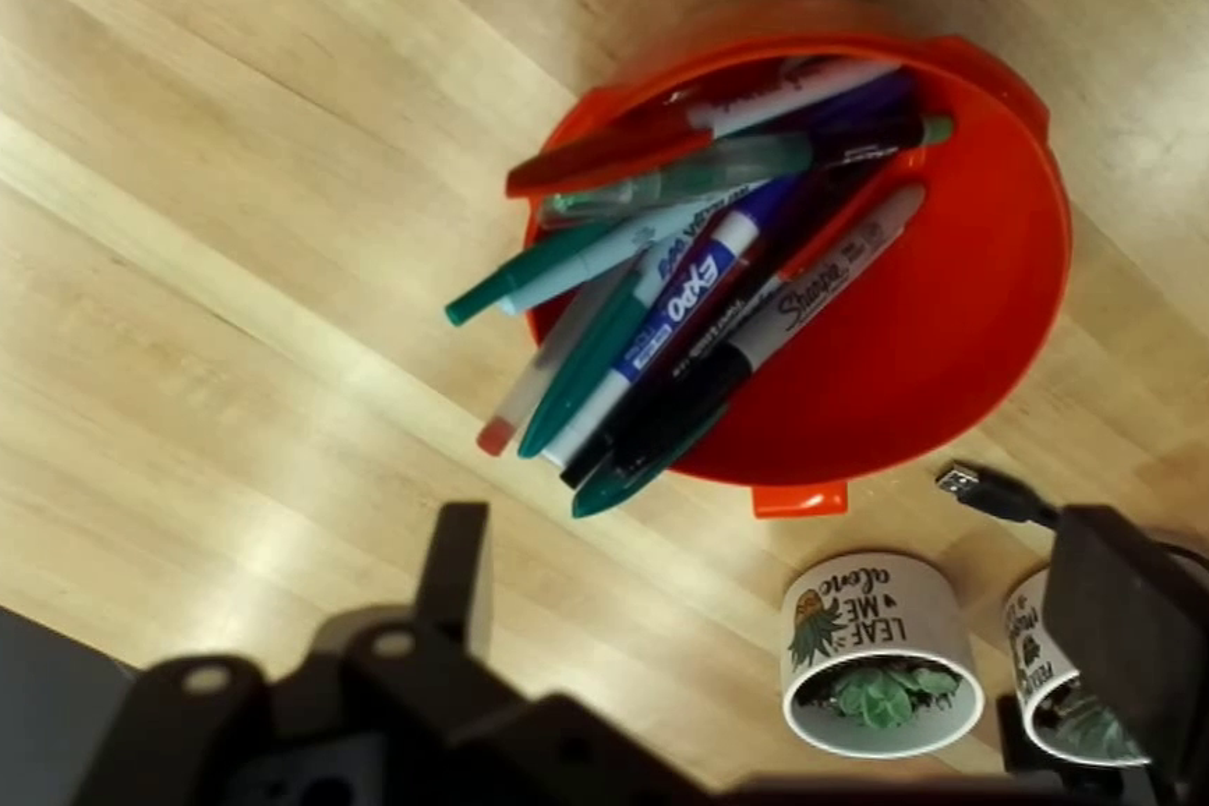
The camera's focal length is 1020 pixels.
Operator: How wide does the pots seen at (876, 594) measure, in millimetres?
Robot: Close to 75 millimetres.
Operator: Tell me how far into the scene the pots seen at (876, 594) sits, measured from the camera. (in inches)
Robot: I'd estimate 16.6 inches.
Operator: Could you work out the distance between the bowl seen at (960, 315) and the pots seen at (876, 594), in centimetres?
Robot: About 15.2 centimetres apart.
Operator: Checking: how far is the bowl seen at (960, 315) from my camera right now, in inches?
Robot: It's 12.2 inches away.
